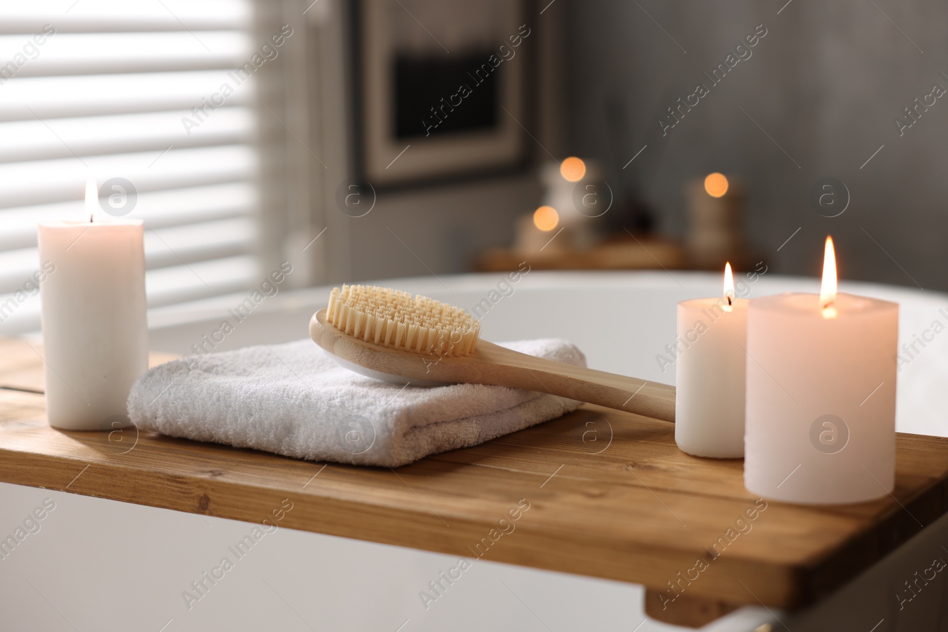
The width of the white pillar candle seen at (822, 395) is 7.8 centimetres.
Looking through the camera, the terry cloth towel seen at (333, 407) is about 88.6 centimetres away.
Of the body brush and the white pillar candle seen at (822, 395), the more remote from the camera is the body brush.
